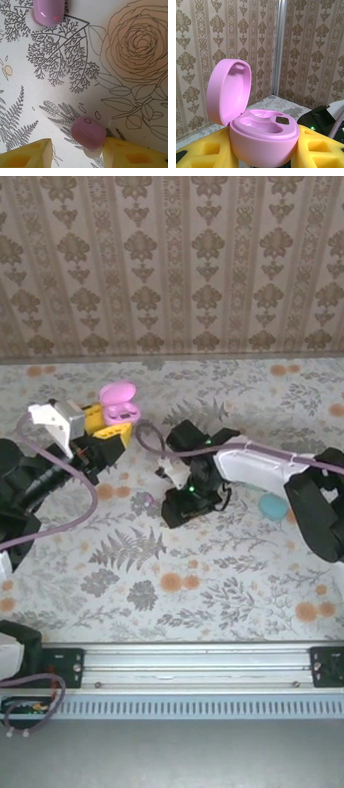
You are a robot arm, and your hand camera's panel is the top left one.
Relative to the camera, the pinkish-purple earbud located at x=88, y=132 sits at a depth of 8.4 cm.
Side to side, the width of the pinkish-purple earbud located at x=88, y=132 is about 2.2 cm.
